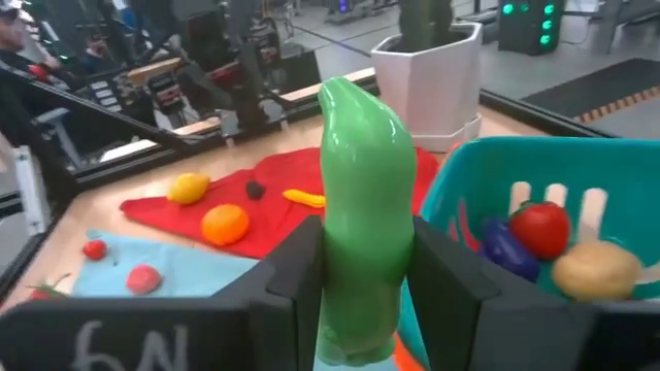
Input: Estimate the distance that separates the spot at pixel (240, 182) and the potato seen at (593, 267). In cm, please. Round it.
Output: 42 centimeters.
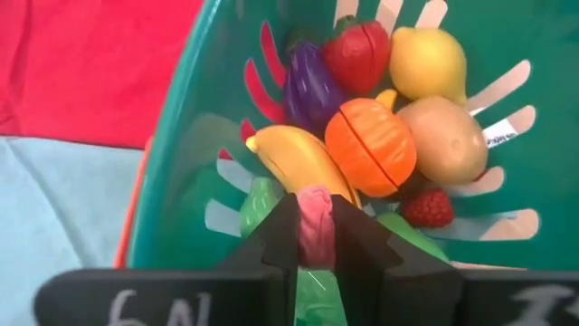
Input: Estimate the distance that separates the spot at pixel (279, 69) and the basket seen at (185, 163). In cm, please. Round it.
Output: 11 centimeters.
